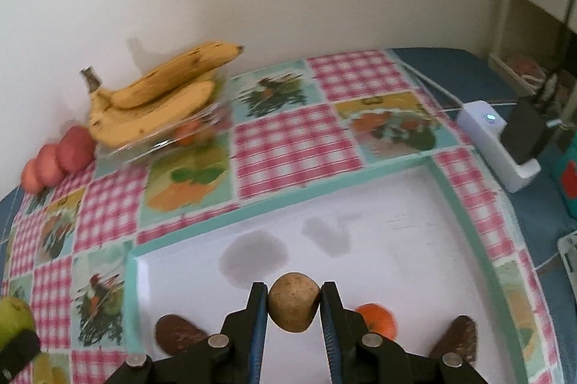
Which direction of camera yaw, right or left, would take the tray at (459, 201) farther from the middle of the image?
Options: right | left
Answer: left
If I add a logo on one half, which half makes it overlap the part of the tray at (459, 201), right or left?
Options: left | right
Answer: right
